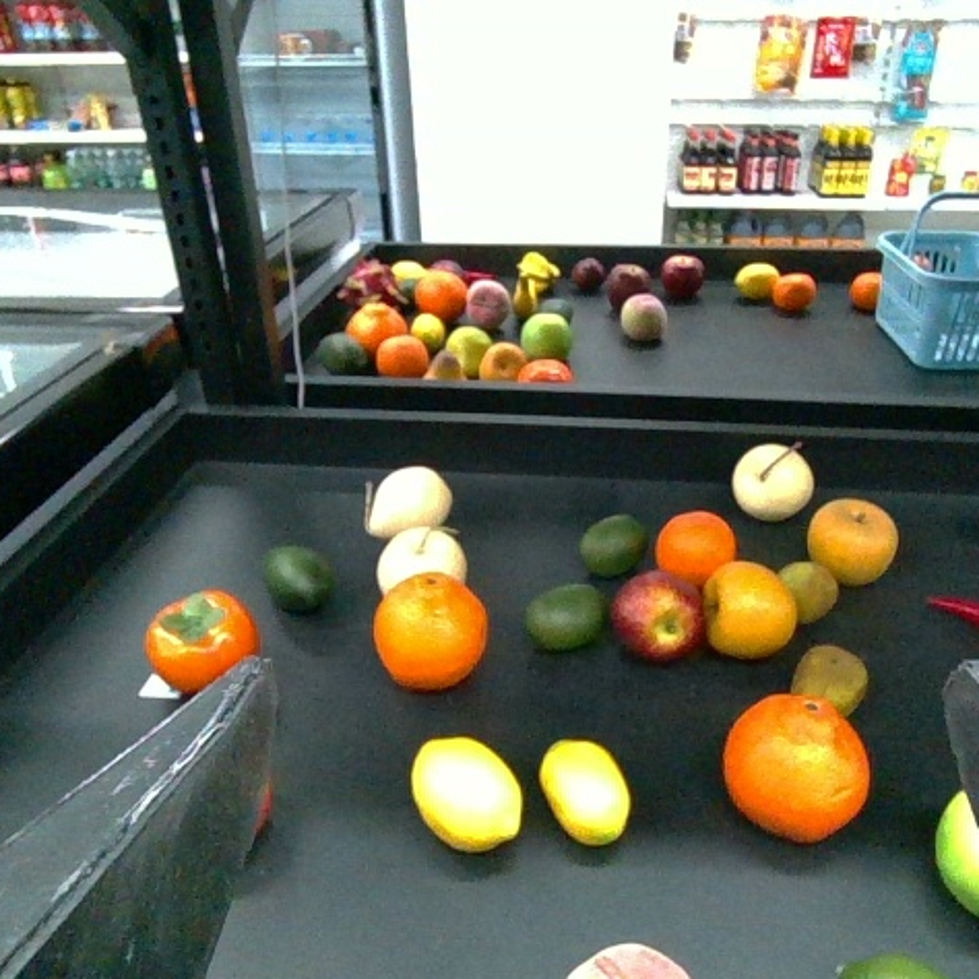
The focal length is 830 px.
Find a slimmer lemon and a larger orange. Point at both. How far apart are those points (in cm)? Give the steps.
Slimmer lemon: at (583, 790), depth ≈ 57.8 cm
Larger orange: at (796, 767), depth ≈ 55.3 cm
Offset in the image plane ≈ 14.4 cm
Depth offset = 57.8 - 55.3 = 2.5 cm
Straight-line distance = √(offset in the image plane² + depth offset²) = √(14.4² + 2.5²) = 14.6 cm
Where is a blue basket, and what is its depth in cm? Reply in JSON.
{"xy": [961, 300], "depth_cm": 143.3}
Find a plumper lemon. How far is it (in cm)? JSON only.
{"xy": [469, 794], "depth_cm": 56.5}
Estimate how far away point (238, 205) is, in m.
0.966
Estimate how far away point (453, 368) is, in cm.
130.5
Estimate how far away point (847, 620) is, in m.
0.792
